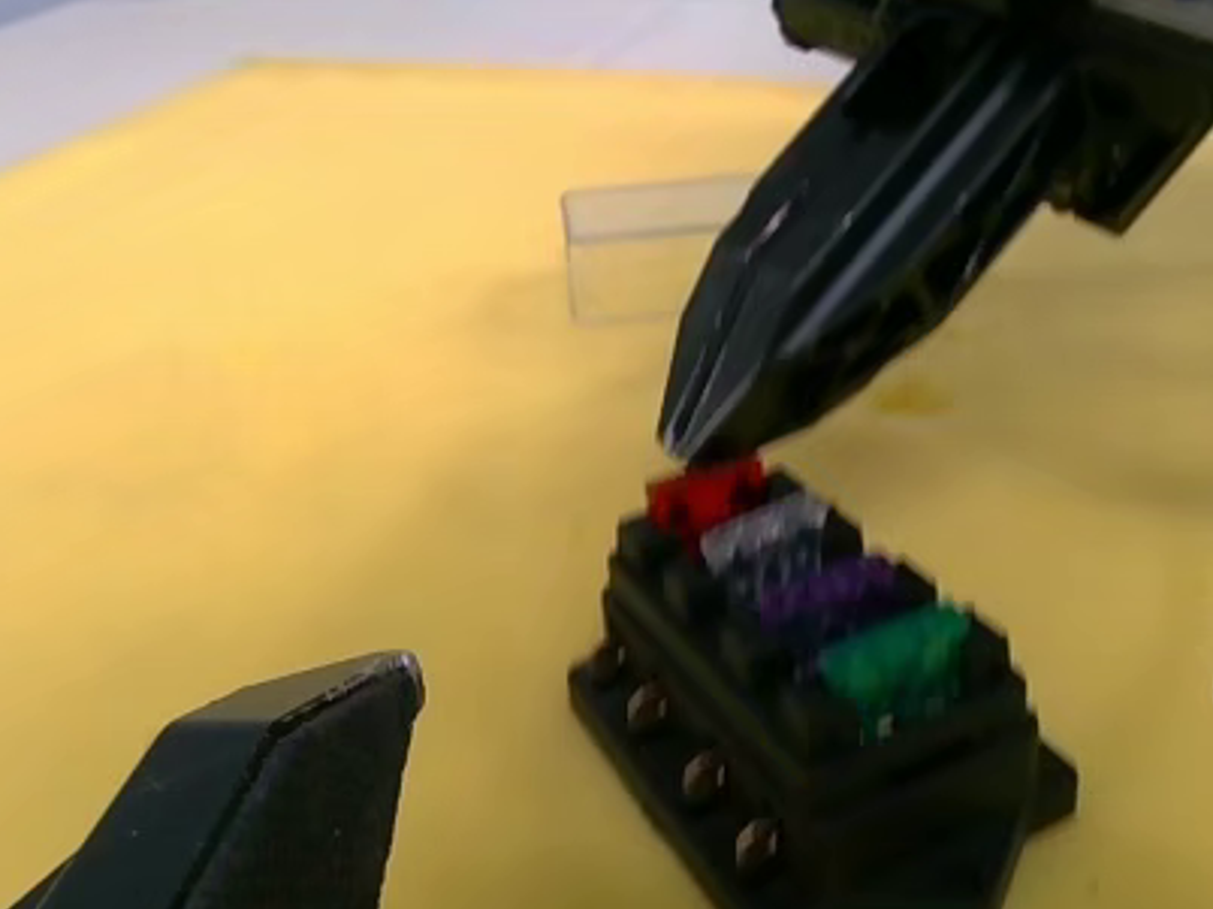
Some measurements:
Which is nearest the camera out of the red fuse at (689, 502) and the small black slotted fuse box? Reply in plain English.
Looks like the small black slotted fuse box.

How wide do my fingers need to spread to hold the small black slotted fuse box? Reply in plain English.
Probably around 50 millimetres.

The green fuse at (897, 668) width? Reply in plain English.
18 millimetres

The small black slotted fuse box length? Reply in plain English.
I make the small black slotted fuse box about 72 millimetres.

At what distance from the camera does the green fuse at (897, 668) appear? Reply in plain English.
The camera is 149 millimetres from the green fuse at (897, 668).

